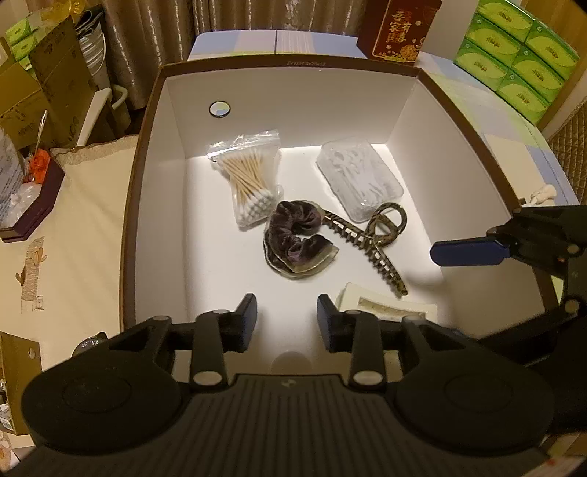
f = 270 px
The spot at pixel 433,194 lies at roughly 24.3 cm from the camera.
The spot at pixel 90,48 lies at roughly 72.7 cm from the camera.
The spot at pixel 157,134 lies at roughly 16.3 cm from the camera.
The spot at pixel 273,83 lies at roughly 21.4 cm from the camera.
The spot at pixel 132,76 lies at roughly 112.1 cm from the camera.
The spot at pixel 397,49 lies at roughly 39.8 cm from the camera.
